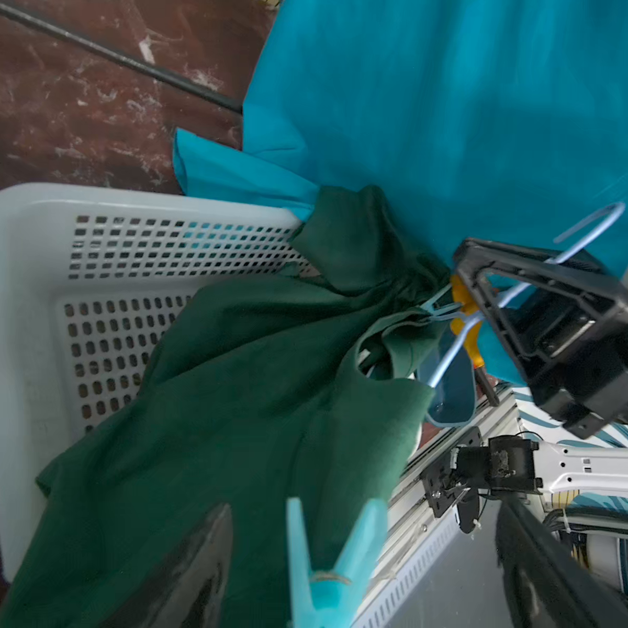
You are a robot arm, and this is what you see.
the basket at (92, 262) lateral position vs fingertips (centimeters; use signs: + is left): 21.8
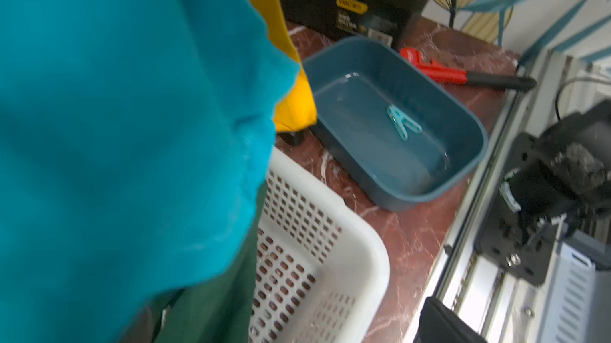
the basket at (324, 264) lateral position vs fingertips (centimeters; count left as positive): -4.3
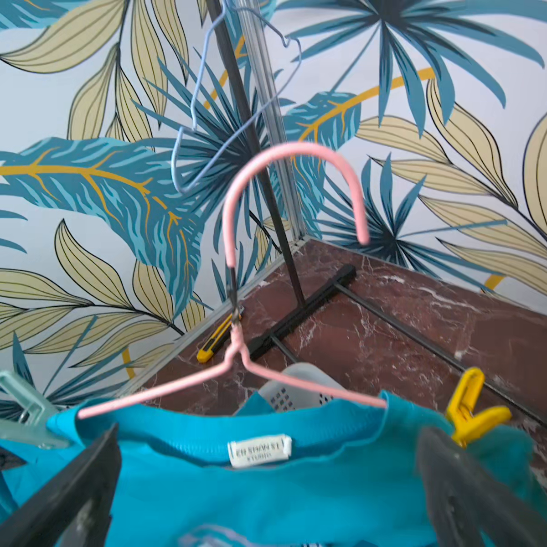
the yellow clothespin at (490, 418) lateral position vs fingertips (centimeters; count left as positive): -12.7
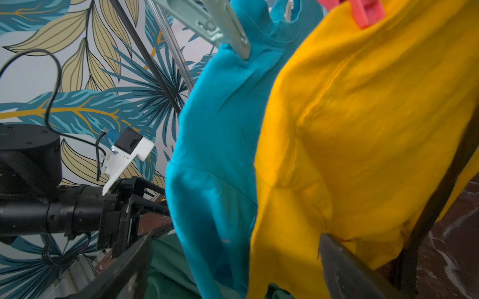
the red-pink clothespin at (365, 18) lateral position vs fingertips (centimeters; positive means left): -6.3
